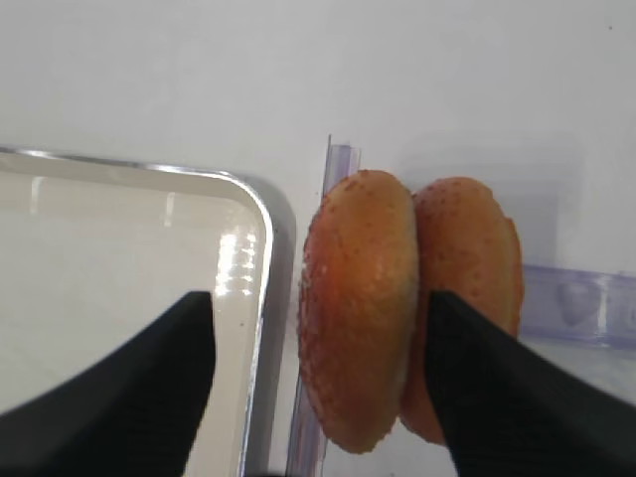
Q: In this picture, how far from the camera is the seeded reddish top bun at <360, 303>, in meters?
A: ~0.129 meters
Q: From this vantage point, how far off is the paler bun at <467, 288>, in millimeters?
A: ~142 millimeters
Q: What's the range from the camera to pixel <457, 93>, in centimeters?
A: ~23.7 centimeters
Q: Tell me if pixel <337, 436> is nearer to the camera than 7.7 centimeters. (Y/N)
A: N
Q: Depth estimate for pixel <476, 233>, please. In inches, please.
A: ~5.8 inches
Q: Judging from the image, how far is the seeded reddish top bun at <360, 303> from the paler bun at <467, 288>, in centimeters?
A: ~3.5 centimeters
